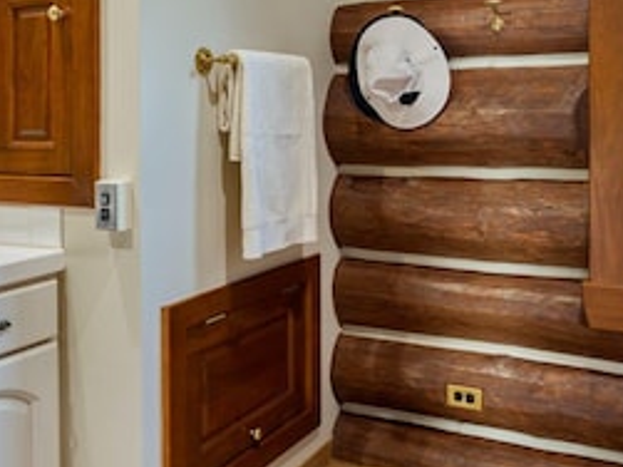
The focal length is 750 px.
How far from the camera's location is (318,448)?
293 centimetres

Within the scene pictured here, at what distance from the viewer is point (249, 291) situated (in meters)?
2.44

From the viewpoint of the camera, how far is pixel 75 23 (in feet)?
6.51

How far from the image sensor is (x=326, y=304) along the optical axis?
290cm

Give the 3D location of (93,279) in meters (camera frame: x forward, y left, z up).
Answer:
(2.09, 0.59, -0.11)

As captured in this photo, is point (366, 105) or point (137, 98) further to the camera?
point (366, 105)

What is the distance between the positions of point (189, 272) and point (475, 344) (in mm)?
1106

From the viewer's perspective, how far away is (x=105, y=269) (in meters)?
2.07

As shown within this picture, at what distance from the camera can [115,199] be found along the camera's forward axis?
6.41 ft

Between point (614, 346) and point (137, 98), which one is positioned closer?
point (137, 98)

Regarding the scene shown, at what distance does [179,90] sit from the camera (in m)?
2.06

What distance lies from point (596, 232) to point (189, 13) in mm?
1413

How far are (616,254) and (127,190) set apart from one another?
1.47 meters

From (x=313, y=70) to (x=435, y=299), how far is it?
94cm

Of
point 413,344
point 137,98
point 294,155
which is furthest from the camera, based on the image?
point 413,344

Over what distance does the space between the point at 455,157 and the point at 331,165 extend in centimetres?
50

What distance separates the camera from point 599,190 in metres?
2.30

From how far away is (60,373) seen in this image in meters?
2.18

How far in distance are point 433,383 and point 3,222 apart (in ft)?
5.10

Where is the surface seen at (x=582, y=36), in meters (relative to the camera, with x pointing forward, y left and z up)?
(2.32, -0.88, 0.64)

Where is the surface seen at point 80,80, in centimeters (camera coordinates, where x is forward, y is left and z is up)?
(201, 62, 42)

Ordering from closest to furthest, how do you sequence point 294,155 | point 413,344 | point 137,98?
point 137,98 → point 294,155 → point 413,344
